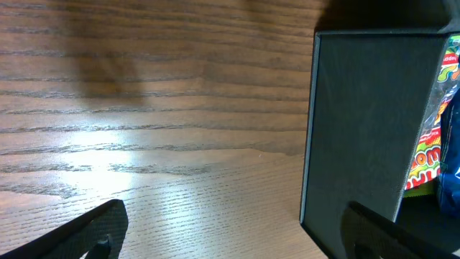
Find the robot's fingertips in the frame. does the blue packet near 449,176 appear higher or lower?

higher

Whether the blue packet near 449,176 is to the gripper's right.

yes

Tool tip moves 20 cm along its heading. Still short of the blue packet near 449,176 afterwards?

no

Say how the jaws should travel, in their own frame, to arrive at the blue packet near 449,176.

22.0 cm to the right, then 7.3 cm down, then 11.9 cm forward

